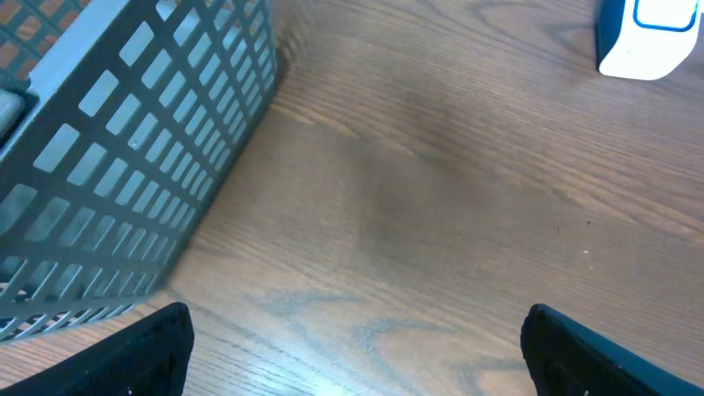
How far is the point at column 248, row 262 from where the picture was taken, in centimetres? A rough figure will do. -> It's 40 centimetres away.
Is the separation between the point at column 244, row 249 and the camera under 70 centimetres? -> yes
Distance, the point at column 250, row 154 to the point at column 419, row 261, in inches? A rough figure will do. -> It comes to 9 inches.
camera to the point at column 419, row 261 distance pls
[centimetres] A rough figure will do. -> 40 centimetres.
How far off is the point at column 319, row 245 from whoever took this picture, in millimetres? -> Looks like 402 millimetres.
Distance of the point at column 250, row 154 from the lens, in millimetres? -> 433 millimetres.
